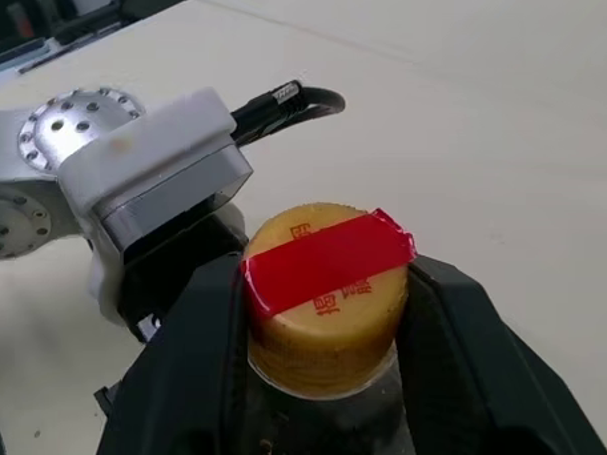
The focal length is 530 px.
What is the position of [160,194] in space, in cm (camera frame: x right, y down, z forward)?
(-4.0, -0.9, 14.4)

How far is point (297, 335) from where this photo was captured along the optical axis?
0.08 m

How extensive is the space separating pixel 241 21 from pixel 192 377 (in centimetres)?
60.2

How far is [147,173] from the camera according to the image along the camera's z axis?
0.14 m

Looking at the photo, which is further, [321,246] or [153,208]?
[153,208]

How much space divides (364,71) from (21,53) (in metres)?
0.84

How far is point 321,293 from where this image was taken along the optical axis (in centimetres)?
8.4

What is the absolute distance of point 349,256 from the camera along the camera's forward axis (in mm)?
89

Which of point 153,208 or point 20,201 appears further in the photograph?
point 20,201

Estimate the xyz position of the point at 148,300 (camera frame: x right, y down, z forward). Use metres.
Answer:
(-0.055, 0.026, 0.182)

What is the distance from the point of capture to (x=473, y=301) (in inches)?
3.00

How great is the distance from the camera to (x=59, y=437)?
0.25m

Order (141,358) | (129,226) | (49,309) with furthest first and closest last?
(49,309) > (129,226) > (141,358)

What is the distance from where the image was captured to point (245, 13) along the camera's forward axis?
0.62 meters

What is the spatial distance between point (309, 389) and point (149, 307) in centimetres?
11.0

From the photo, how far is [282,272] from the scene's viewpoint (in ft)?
0.28

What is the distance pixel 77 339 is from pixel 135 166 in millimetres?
194

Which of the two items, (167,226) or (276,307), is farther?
(167,226)

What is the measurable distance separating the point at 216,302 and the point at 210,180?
80 millimetres

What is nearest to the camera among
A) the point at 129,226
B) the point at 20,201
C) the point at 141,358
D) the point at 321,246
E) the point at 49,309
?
the point at 141,358

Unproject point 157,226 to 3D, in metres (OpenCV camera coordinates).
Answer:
(-0.041, 0.000, 0.145)

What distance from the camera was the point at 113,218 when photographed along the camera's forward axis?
5.53 inches

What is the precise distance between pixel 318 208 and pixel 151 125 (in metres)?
0.07
